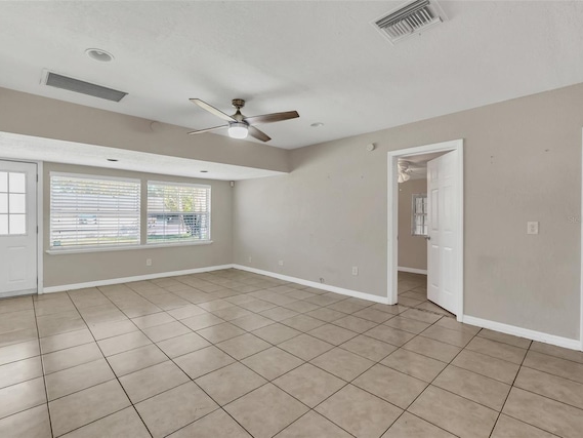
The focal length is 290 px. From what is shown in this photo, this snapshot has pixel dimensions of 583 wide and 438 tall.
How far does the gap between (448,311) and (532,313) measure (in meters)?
0.97

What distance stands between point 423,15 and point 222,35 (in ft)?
4.35

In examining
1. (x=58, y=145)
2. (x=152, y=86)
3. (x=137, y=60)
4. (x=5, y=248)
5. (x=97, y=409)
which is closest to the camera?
(x=97, y=409)

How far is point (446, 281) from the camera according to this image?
160 inches

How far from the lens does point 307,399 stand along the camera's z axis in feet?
6.80

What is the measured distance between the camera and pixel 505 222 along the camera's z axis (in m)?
3.34

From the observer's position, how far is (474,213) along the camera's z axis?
3544mm

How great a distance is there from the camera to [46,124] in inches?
119

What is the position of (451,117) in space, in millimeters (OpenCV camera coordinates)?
(1958, -1249, 3694)

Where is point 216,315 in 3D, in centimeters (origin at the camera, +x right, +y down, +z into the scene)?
(-99, 126, 376)

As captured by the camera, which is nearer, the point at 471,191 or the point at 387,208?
the point at 471,191

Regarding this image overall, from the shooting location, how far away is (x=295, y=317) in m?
3.74

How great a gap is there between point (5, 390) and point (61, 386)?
1.24ft

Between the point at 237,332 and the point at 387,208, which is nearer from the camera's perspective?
the point at 237,332

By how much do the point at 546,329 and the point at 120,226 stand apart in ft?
21.1

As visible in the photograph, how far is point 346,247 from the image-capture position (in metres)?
4.81

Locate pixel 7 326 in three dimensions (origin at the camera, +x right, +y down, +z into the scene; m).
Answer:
(-3.28, 1.24, 3.19)

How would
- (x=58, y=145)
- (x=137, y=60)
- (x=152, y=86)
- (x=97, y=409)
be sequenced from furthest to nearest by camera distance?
(x=58, y=145) → (x=152, y=86) → (x=137, y=60) → (x=97, y=409)

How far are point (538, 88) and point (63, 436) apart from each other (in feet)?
15.7

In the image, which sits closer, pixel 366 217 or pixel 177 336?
pixel 177 336

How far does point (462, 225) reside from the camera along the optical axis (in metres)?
3.62

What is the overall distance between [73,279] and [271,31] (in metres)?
5.17

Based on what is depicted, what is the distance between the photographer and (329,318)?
12.2ft
